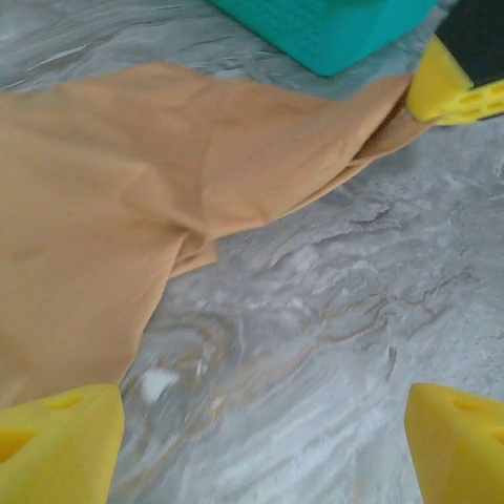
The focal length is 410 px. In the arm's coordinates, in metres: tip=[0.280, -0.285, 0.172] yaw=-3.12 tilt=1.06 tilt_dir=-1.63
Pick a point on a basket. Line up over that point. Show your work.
Basket: pixel (328, 36)
Spot straight below the gripper: (224, 481)
Error right in the picture ≈ 0.074 m
Error up in the picture ≈ 0.353 m
Picture right, in the arm's axes = (cos(yaw), sin(yaw)) = (cos(-3.12), sin(-3.12)) = (-1.000, -0.022)
Picture up, in the arm's axes = (-sin(yaw), cos(yaw)) = (0.022, -1.000)
Move = error right · picture right + error up · picture up = 0.074 · (-1.000, -0.022) + 0.353 · (0.022, -1.000) = (-0.066, -0.355) m
New position = tip + move = (0.280, -0.285) + (-0.066, -0.355) = (0.214, -0.640) m
Distance to move = √((-0.066)² + (-0.355)²) = 0.361 m
Lined up already (within 0.02 m)? 0.361 ≥ 0.02, so no
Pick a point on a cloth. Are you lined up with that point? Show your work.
Cloth: pixel (68, 196)
Spot straight below the gripper: (224, 481)
Error right in the picture ≈ -0.114 m
Error up in the picture ≈ 0.161 m
Picture right, in the arm's axes = (cos(yaw), sin(yaw)) = (cos(-3.12), sin(-3.12)) = (-1.000, -0.022)
Picture up, in the arm's axes = (-sin(yaw), cos(yaw)) = (0.022, -1.000)
Move = error right · picture right + error up · picture up = -0.114 · (-1.000, -0.022) + 0.161 · (0.022, -1.000) = (0.118, -0.158) m
New position = tip + move = (0.280, -0.285) + (0.118, -0.158) = (0.398, -0.443) m
Distance to move = √(0.118² + (-0.158)²) = 0.197 m
Lined up (within 0.02 m)? 0.197 ≥ 0.02, so no
